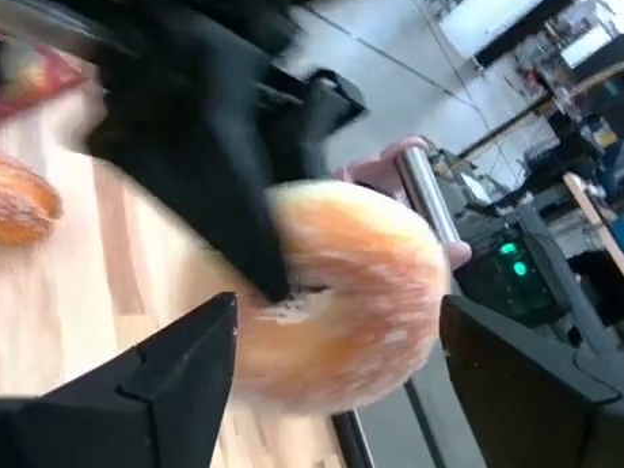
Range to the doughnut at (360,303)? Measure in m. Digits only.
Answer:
0.13
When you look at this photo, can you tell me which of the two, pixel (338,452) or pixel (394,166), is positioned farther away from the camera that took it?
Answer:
pixel (338,452)
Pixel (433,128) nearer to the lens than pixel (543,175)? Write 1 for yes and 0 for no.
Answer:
0
